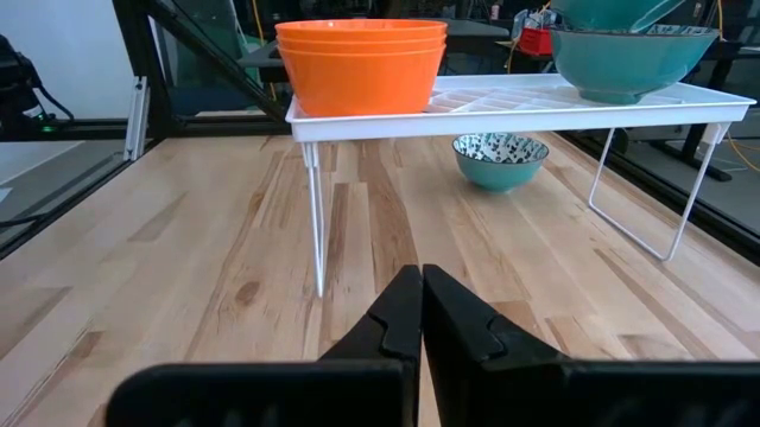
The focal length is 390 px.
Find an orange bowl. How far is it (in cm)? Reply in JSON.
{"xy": [373, 83], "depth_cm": 25.3}
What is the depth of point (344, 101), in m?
0.267
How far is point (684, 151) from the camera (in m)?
3.149
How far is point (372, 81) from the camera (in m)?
0.251
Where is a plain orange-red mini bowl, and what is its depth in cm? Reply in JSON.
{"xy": [394, 46], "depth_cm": 25.0}
